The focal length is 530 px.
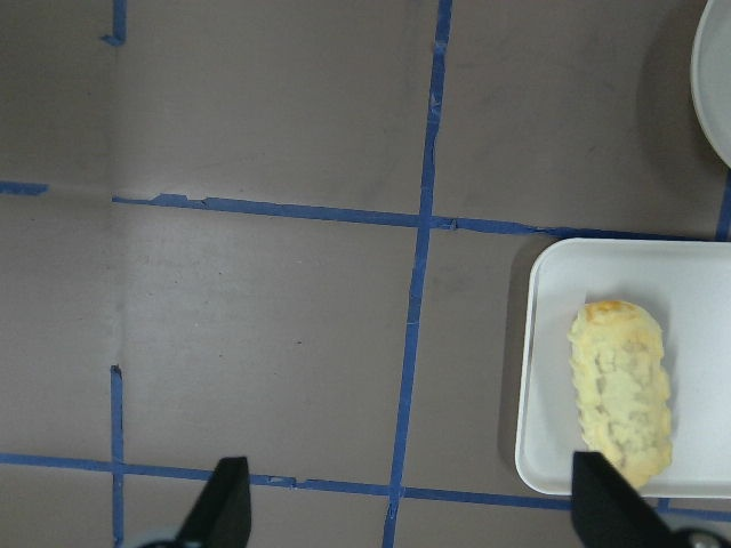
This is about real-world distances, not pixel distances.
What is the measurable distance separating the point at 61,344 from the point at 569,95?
45.8 centimetres

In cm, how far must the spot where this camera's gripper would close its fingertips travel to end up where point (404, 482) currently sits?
33.0

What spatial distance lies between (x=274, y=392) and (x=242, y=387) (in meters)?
0.027

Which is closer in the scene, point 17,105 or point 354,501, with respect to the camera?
point 17,105

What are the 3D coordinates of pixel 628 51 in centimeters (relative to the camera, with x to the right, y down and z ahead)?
(19.6, -16.7, 39.7)

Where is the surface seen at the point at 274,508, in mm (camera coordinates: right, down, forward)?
(-83, 209, 472)

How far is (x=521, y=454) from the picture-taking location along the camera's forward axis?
1.492 feet

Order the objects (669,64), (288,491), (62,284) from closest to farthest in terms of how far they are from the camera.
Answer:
(669,64) → (62,284) → (288,491)

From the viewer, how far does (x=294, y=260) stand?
431 millimetres

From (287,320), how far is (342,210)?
0.102 m

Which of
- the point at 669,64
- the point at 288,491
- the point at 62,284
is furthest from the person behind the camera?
the point at 288,491

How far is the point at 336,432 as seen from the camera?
457 mm

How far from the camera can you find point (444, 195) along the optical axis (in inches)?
16.50

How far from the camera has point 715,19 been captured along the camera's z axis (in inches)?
15.03

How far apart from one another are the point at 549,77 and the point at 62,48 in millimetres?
371

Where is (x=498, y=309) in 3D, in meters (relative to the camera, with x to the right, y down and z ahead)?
(0.107, 0.029, 0.435)

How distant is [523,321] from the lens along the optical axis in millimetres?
436

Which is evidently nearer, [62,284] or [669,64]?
[669,64]

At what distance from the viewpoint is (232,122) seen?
1.349 ft

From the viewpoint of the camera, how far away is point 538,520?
47.0cm

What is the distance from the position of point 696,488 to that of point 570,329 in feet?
0.640

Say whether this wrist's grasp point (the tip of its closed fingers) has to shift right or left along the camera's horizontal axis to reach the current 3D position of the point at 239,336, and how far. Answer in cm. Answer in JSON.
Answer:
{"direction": "left", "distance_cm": 11.9}

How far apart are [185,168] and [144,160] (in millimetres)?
33

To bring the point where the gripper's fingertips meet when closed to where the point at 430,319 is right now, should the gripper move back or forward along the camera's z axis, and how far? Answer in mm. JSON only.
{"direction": "forward", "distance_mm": 278}

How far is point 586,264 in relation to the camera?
425 millimetres

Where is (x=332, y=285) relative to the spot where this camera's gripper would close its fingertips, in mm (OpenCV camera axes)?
(-40, -48, 274)

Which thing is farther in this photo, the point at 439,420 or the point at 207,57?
the point at 439,420
